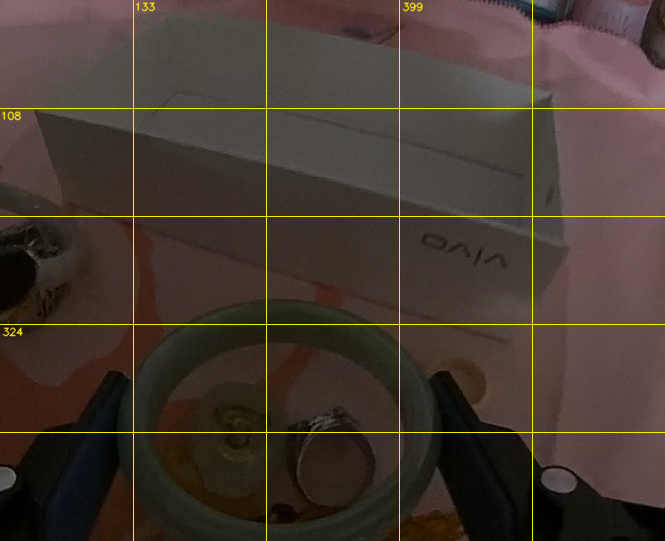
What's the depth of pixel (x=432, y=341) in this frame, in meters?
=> 0.161 meters.
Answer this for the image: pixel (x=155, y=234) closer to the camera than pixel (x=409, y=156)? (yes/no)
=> Yes.
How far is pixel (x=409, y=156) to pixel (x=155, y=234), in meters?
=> 0.116 meters.
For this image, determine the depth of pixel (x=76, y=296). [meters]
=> 0.161 meters.
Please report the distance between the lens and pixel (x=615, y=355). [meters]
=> 0.160 meters.
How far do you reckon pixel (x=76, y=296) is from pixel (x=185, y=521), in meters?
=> 0.109 meters.
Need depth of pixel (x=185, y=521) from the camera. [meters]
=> 0.080 meters.
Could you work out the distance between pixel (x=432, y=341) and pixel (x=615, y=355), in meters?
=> 0.071 meters.
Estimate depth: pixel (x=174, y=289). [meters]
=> 0.167 meters.
